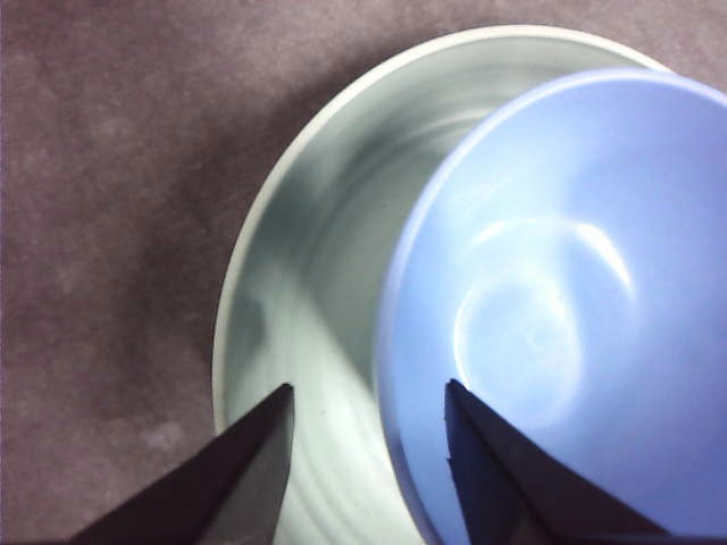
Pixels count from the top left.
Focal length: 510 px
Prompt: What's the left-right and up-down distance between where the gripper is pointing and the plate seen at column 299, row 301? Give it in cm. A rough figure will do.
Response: 2cm to the left; 1cm up

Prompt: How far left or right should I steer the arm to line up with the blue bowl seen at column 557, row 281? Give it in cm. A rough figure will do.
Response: 6cm to the right

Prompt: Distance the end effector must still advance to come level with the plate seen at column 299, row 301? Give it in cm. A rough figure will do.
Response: 3cm

